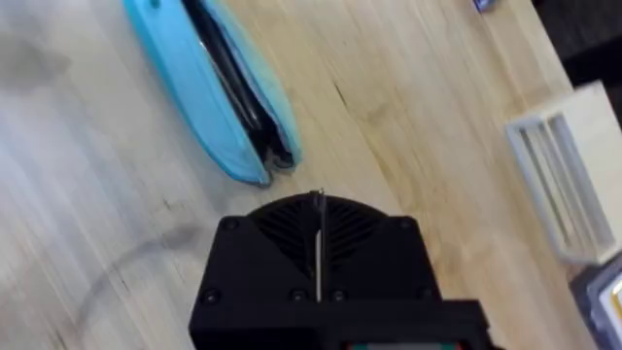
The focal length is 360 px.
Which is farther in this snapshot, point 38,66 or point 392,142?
point 392,142

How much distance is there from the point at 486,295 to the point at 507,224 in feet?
0.30

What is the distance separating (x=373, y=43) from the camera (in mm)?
407

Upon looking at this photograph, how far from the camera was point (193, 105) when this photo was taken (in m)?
0.31

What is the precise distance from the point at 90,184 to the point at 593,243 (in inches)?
21.53

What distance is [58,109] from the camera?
315mm

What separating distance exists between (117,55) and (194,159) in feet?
0.39

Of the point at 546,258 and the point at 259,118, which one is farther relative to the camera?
the point at 546,258

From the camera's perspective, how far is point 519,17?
472 mm

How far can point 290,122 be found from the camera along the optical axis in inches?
11.46

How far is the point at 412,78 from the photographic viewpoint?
418 mm

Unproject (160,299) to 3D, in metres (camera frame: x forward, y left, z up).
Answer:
(0.328, 0.142, -0.120)

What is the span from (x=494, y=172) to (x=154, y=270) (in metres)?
0.40

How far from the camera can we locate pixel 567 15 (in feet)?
5.85

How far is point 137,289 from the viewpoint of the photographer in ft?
1.06

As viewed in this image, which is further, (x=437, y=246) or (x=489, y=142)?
(x=489, y=142)

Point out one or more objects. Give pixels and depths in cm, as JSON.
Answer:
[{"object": "white slatted rack", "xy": [564, 186], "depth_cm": 43.3}]

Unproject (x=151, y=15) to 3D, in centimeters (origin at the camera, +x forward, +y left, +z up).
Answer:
(29.6, 13.7, 13.0)
